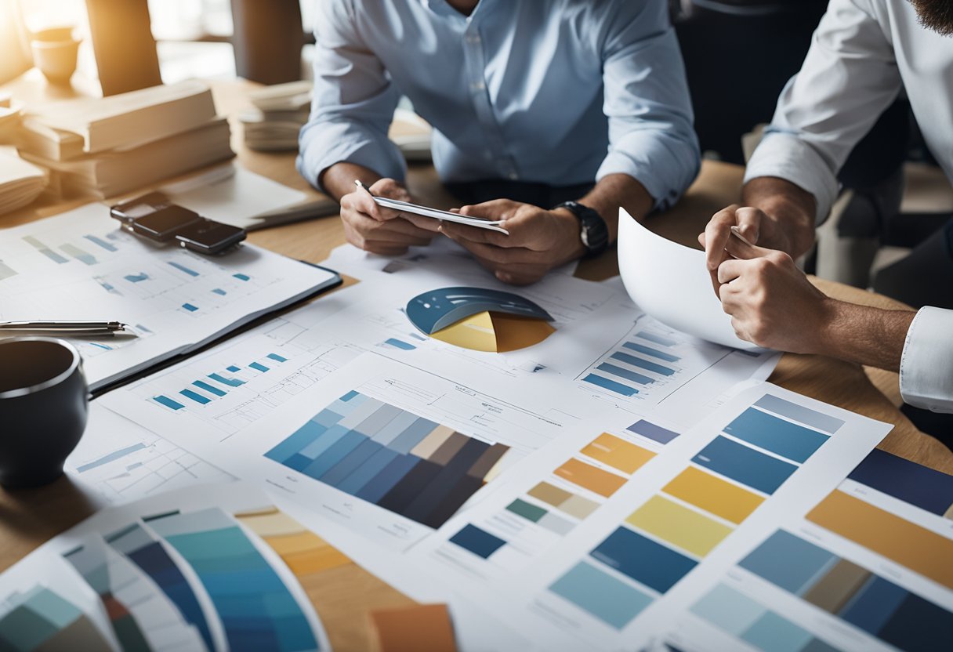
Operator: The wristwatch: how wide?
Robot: 0.03 m
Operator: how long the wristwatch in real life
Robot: 0.07 m
